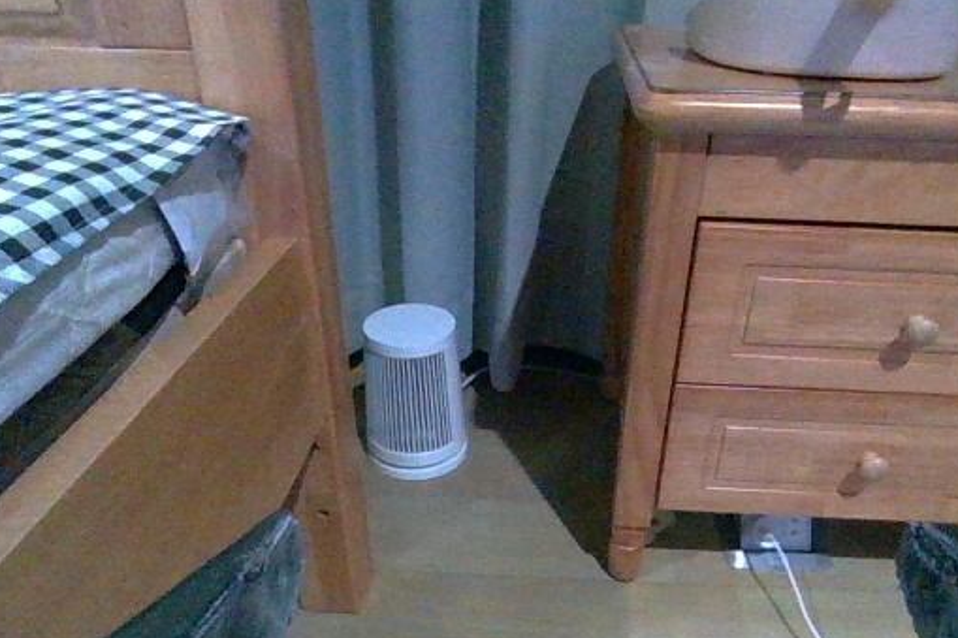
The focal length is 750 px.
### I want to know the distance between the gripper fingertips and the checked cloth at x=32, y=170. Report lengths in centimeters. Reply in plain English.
It measures 37.2cm.

